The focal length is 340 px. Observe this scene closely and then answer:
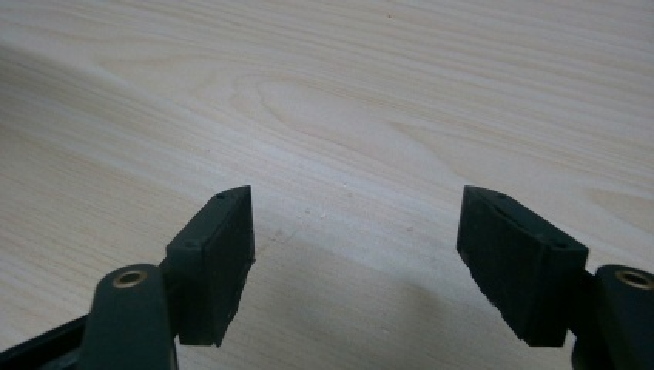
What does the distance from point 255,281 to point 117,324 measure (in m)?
0.07

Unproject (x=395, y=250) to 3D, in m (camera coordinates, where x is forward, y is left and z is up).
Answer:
(0.128, -0.027, -0.025)

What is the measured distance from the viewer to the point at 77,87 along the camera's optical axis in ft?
0.56

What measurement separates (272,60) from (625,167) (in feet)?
0.59

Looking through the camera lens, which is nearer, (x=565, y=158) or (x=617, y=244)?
(x=617, y=244)

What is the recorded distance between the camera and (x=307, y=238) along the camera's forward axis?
0.426 ft

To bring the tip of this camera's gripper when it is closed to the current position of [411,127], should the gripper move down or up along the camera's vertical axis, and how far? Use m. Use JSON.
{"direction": "up", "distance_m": 0.037}

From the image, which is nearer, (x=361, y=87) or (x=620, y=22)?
(x=361, y=87)

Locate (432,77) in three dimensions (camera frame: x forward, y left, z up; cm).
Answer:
(18.0, -5.8, 5.8)

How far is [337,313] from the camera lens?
11.6cm

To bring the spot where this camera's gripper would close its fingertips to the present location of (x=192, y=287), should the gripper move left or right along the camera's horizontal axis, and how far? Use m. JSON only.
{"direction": "left", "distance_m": 0.036}

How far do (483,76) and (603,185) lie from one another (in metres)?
0.08

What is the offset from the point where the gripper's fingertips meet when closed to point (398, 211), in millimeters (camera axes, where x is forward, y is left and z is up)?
(24, -21, -2)

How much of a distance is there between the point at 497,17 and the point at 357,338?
211 millimetres

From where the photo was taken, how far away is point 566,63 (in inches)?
7.44

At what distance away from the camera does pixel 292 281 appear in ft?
0.40

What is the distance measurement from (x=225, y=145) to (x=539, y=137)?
0.486ft

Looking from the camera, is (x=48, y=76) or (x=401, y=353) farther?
(x=48, y=76)

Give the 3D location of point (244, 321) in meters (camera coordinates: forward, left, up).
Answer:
(0.113, 0.028, -0.046)

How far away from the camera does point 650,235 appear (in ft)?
0.44

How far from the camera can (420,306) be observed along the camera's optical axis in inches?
4.62

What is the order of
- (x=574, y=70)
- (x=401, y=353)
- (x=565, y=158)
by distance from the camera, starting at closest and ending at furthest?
(x=401, y=353), (x=565, y=158), (x=574, y=70)

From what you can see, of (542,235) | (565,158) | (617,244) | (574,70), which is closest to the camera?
(542,235)

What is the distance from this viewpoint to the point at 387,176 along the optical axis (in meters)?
0.15

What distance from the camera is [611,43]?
199 millimetres

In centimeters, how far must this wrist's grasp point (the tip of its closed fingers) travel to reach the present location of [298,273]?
3.2

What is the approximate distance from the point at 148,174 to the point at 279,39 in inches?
4.22
